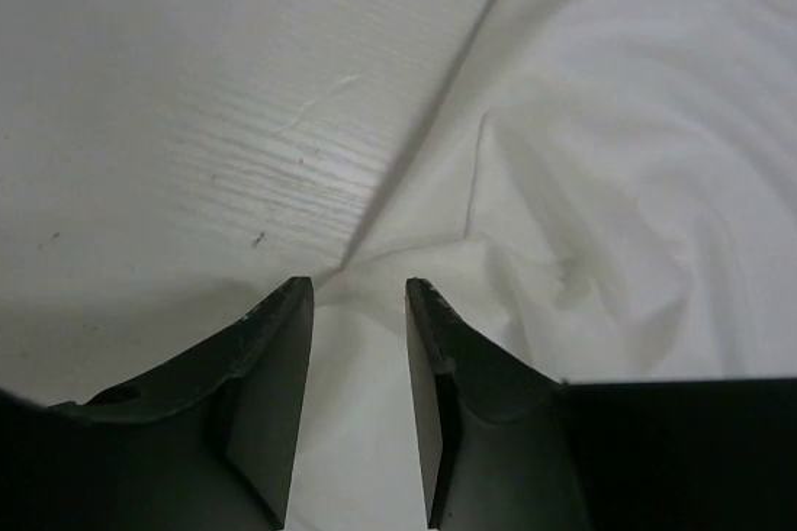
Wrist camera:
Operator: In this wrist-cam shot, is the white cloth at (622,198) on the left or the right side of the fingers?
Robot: Right
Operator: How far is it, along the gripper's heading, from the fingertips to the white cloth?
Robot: Approx. 8 cm
